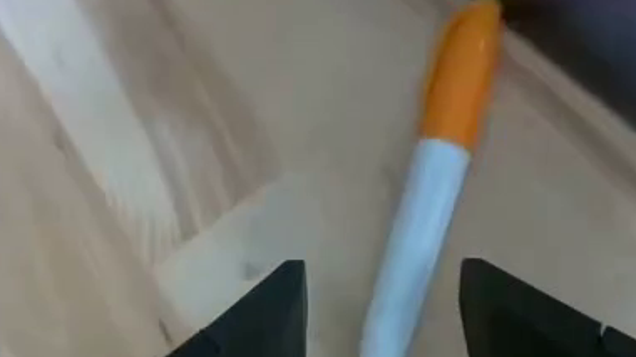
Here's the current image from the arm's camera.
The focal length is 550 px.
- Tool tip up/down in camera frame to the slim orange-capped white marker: Up
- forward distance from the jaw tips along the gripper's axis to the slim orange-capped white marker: 1.1 centimeters
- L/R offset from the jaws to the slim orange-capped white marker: Right by 0.7 centimeters
